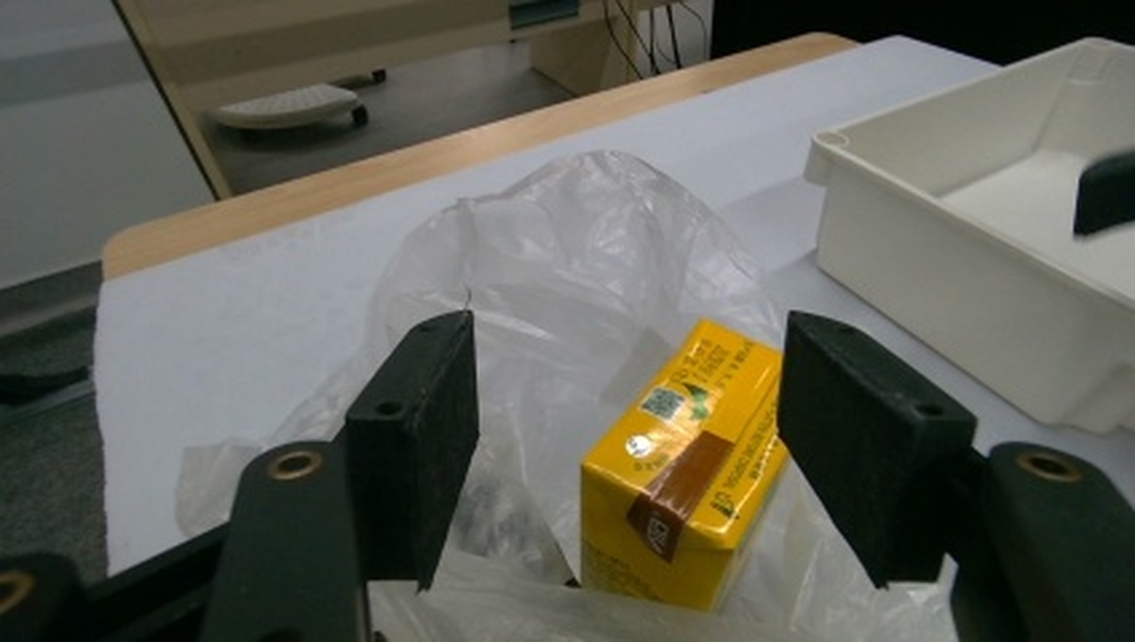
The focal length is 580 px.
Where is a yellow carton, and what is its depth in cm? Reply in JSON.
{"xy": [683, 464], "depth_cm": 13.9}
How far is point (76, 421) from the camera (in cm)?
104.1
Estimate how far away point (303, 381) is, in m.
0.301
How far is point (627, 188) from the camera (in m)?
0.243
